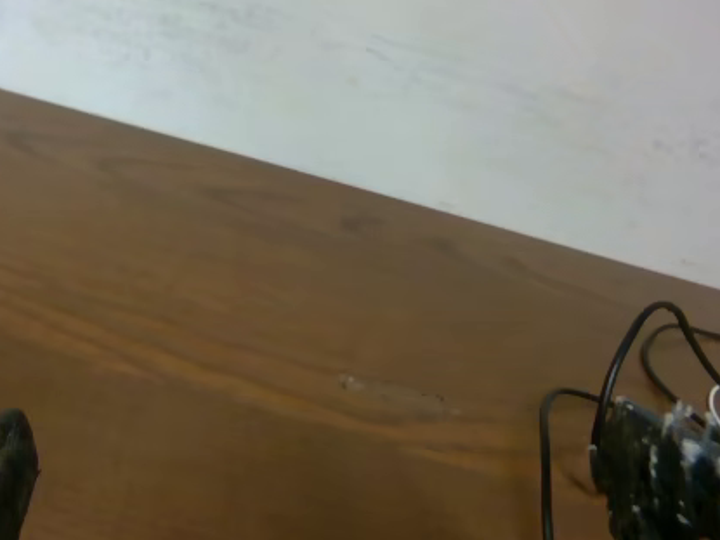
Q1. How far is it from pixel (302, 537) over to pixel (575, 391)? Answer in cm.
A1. roughly 24.3 cm

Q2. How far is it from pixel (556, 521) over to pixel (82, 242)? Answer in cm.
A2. roughly 36.1 cm

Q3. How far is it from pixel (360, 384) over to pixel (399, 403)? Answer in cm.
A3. roughly 2.8 cm

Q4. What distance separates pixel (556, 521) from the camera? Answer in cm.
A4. roughly 32.1 cm

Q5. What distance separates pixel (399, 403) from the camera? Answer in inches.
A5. roughly 14.2 in

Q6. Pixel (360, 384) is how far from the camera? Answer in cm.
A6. roughly 36.5 cm

